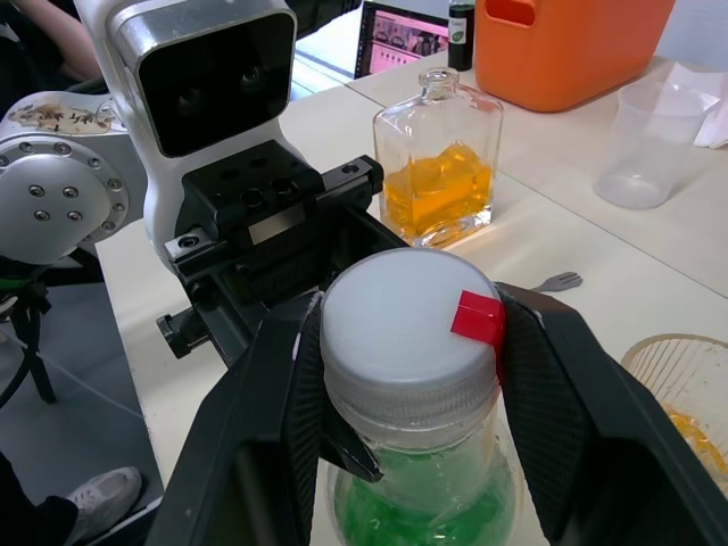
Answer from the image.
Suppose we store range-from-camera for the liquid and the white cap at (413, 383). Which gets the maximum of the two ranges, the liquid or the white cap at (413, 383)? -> the liquid
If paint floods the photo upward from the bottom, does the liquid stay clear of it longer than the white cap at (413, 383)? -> yes
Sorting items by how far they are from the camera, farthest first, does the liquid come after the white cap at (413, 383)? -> no
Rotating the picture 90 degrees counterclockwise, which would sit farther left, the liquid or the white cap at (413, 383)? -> the liquid
